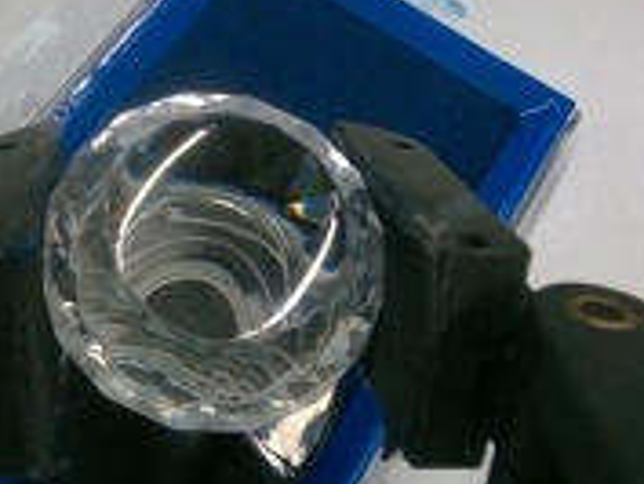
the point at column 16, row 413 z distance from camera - 8.1 cm
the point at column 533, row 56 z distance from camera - 19.9 cm
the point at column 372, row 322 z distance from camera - 9.8 cm
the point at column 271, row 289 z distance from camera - 10.0 cm
